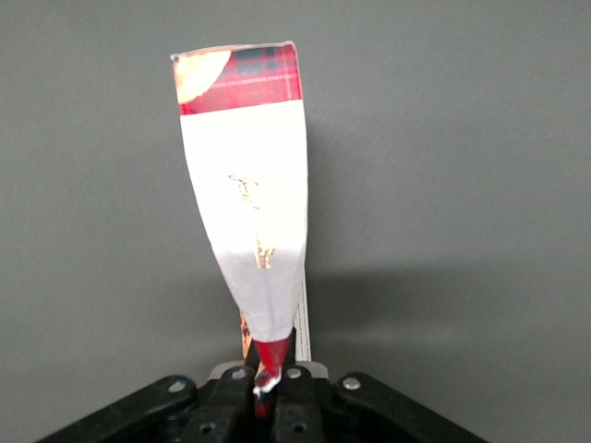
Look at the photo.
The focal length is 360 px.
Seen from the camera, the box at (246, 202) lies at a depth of 10.8 centimeters.
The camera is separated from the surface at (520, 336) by 19.7 centimeters.
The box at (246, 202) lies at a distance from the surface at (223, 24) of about 14.1 centimeters.
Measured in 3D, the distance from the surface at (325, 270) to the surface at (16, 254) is 18.3 centimeters.
